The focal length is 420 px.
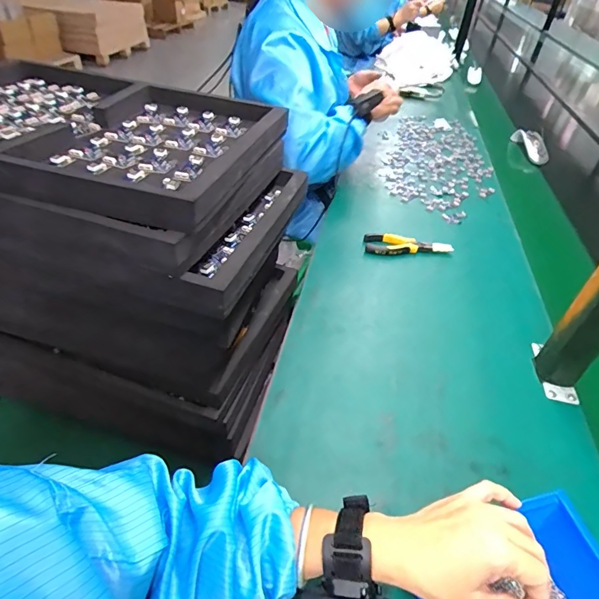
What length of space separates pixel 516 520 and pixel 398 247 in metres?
0.50

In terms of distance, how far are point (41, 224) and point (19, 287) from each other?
138mm

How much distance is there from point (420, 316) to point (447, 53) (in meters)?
1.69

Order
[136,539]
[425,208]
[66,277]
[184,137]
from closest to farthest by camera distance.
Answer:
1. [136,539]
2. [66,277]
3. [184,137]
4. [425,208]

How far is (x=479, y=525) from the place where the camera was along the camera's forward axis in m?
0.30

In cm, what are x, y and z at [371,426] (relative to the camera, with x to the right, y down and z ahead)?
(8.3, 14.7, 48.4)

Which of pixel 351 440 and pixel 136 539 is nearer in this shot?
pixel 136 539

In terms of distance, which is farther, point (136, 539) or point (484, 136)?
point (484, 136)

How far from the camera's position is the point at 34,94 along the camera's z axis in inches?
22.06

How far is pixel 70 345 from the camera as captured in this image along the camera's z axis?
1.835 ft

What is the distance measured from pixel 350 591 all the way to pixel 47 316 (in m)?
0.46

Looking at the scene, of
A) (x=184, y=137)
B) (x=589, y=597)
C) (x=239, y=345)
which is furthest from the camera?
(x=239, y=345)

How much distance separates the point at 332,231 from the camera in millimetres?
789

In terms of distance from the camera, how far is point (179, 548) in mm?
317

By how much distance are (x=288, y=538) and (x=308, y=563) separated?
25 mm

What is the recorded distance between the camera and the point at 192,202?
0.36 meters

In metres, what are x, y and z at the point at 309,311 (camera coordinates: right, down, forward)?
(0.014, 0.018, 0.618)

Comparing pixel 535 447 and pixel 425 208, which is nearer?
pixel 535 447

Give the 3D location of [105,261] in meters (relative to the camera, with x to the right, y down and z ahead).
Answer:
(-0.192, -0.037, 0.414)

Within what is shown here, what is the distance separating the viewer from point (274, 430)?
468 millimetres

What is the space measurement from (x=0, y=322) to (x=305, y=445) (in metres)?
0.43

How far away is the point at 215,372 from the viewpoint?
535 mm

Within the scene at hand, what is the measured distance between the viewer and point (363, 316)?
62.2cm
